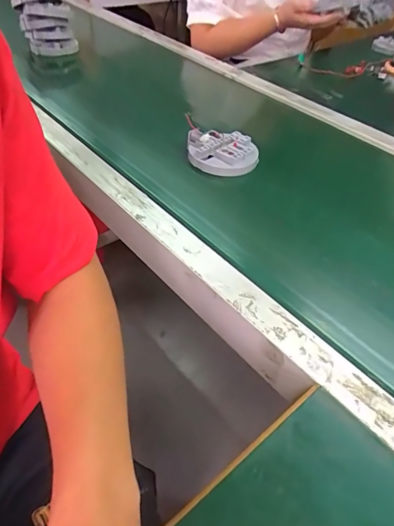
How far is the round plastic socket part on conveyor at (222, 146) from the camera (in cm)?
58.2
